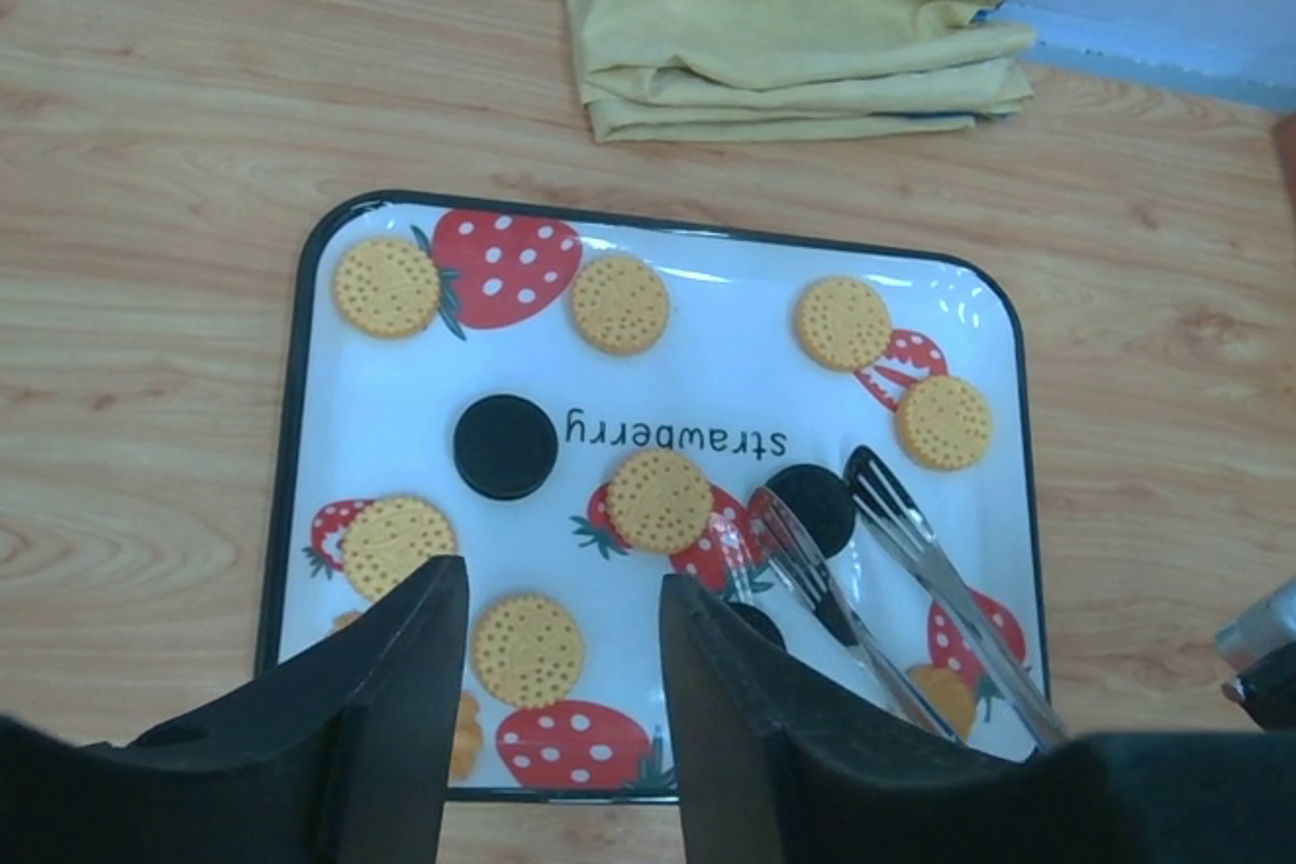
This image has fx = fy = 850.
Query: Would a 76 mm gap between the fingers be too small for the black cookie seen at (506, 432)? Return a boolean.
Result: False
Query: Horizontally in the image, is the tray seen at (726, 396) on the left or the right of the golden cookie seen at (524, 645)?
Result: Right.
Query: If the black cookie seen at (506, 432) is your reference, is the golden cookie seen at (524, 645) up or down in this image?
Result: Down.
Query: Toward the tray seen at (726, 396) in the image: is the golden cookie seen at (524, 645) moved up or down?
Result: Up.
Query: Compared with the tray seen at (726, 396), is the black cookie seen at (506, 432) on the right or the left in the picture?
Result: Left.
